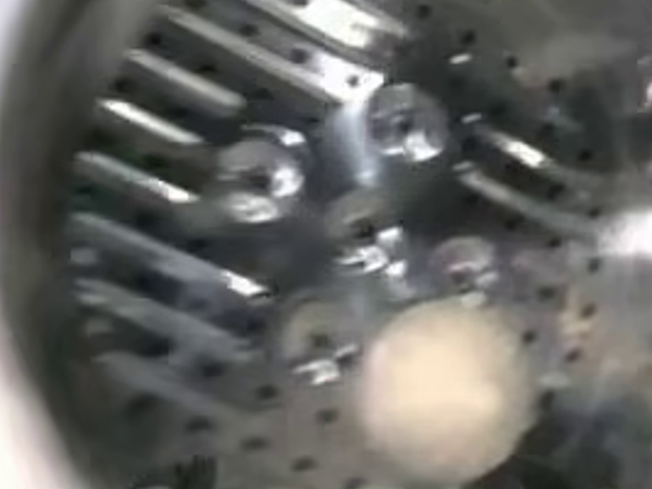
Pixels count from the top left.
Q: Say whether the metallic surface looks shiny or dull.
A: It looks shiny, with bright reflections.
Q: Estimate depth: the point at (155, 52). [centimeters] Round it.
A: 33
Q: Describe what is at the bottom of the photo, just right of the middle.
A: a blurry, pale beige round object
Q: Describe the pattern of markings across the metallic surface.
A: It is dotted with many small, dark spots that look like holes.
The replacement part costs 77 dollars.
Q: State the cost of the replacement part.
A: 77 dollars
